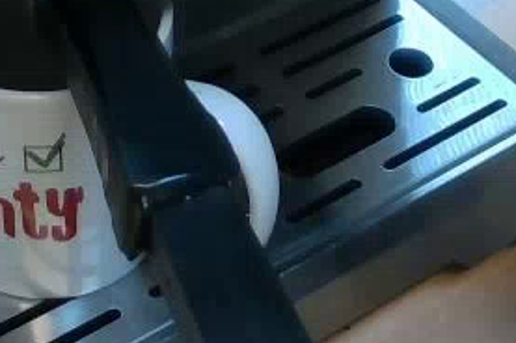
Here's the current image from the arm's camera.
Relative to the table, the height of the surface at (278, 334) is 19.1 centimetres.
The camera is 36.2 centimetres above the table.
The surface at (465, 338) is 0.0 centimetres above the table.
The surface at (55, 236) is 9.1 centimetres above the table.
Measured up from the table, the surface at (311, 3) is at 5.5 centimetres.
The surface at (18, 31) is 15.1 centimetres above the table.
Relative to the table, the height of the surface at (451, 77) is 5.6 centimetres.
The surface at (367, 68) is 5.5 centimetres above the table.
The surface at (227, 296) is 19.2 centimetres above the table.
